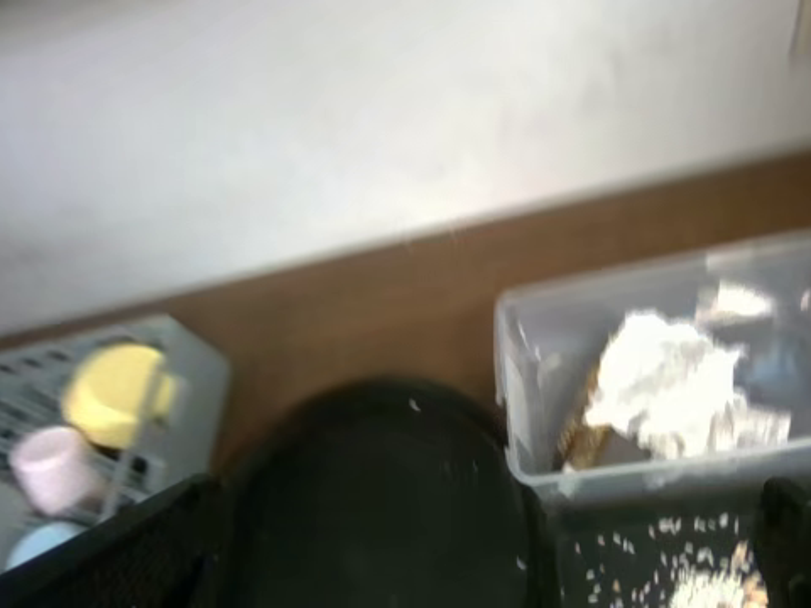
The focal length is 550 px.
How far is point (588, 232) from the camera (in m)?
0.687
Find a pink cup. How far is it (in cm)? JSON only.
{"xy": [63, 483], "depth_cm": 54.1}
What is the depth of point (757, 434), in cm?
47.1
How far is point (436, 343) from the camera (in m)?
0.640
